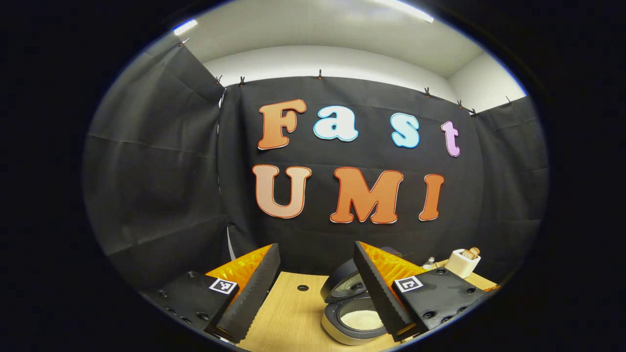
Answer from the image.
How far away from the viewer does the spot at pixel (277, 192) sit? 84.9 centimetres
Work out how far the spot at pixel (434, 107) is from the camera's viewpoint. 74.9 centimetres
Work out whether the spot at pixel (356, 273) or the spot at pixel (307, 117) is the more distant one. The spot at pixel (307, 117)
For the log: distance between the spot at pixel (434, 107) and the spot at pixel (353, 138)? 71.8 centimetres
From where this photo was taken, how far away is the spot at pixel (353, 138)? 79.8 centimetres
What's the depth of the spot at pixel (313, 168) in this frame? 81.3 centimetres
